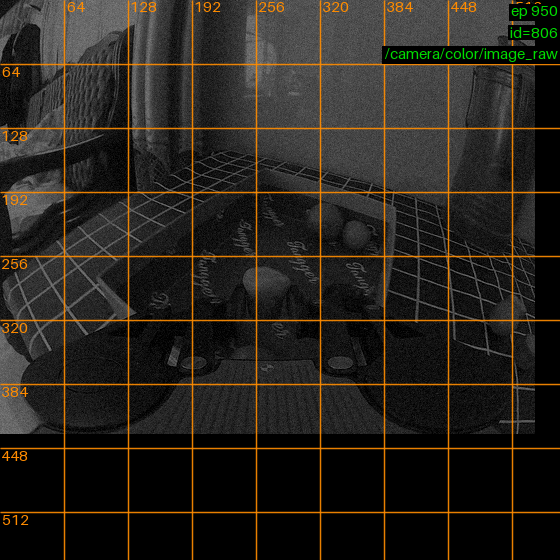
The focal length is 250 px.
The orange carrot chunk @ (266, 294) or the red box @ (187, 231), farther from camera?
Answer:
That would be the red box.
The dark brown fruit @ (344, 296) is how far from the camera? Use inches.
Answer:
7.1 inches or so.
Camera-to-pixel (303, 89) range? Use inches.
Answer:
It's about 17.8 inches away.
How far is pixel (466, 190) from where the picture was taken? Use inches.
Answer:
Roughly 11.6 inches.
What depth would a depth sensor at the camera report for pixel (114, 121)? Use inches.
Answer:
I'd say 21.4 inches.
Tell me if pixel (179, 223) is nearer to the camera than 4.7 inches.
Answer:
no
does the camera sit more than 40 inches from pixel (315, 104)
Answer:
no
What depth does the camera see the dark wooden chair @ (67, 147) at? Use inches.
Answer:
Maybe 15.9 inches.
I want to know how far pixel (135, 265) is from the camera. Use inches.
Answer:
Pixel (135, 265) sits about 6.3 inches away.
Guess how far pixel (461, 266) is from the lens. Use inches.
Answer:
9.9 inches from the camera.
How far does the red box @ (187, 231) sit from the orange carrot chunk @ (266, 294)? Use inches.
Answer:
roughly 4.4 inches
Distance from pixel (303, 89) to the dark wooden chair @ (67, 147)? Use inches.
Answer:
Around 21.1 inches, point to point.
